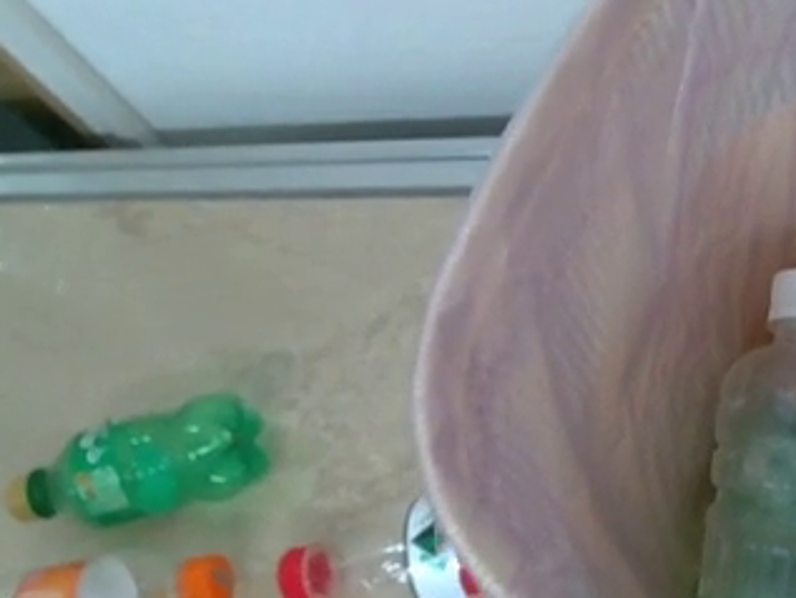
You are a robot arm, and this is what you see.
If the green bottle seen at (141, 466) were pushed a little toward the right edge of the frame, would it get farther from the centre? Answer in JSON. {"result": "no"}
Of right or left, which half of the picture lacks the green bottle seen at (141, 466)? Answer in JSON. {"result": "right"}
